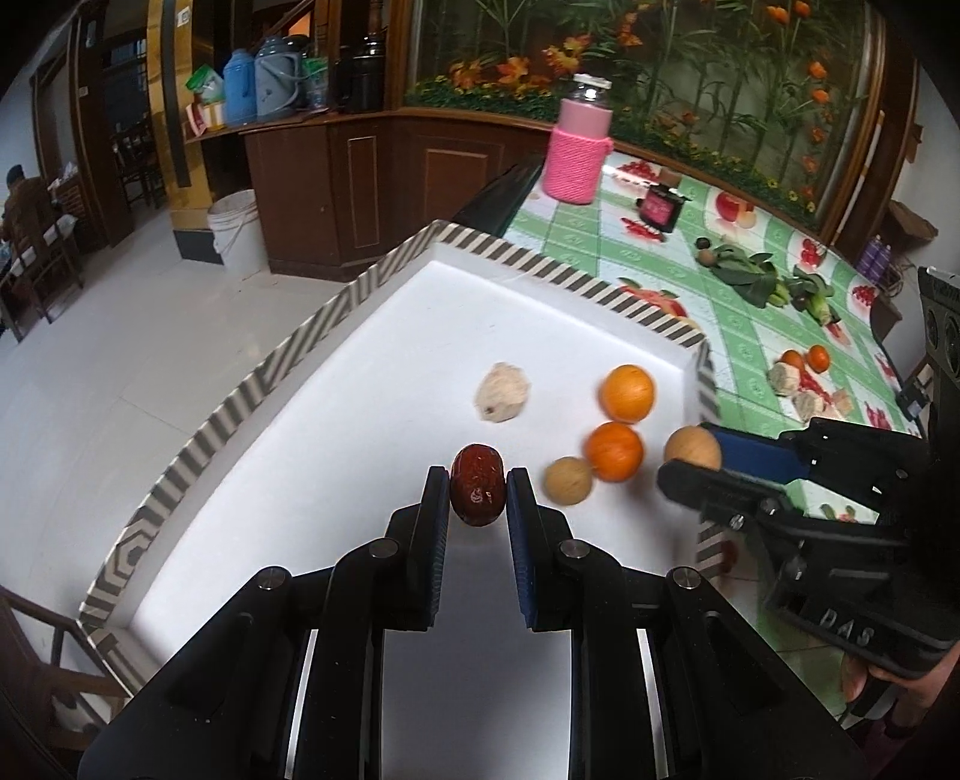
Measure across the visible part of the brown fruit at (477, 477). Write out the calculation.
True size ≈ 2.8 cm
Edges: (477, 444), (477, 526)
Apparent size = 526 - 444 = 82 px
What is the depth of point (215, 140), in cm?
110.0
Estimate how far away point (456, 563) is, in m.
0.146
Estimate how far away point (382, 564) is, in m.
0.073
